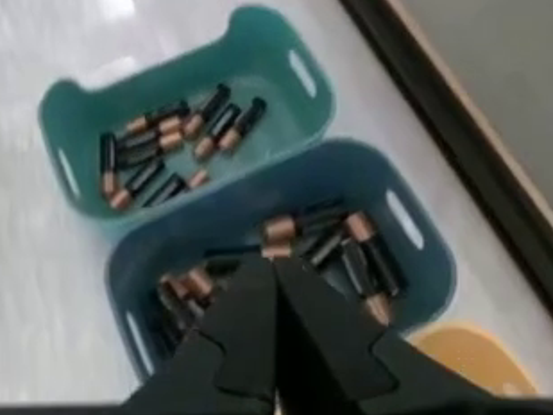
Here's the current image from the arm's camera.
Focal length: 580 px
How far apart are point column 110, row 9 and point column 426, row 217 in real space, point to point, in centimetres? 28.2 cm
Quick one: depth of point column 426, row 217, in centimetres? 29.0 cm
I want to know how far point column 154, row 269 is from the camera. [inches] 12.3 in
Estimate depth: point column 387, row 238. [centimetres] 32.9 cm
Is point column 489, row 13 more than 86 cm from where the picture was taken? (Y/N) Y
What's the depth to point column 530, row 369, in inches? 12.6 in
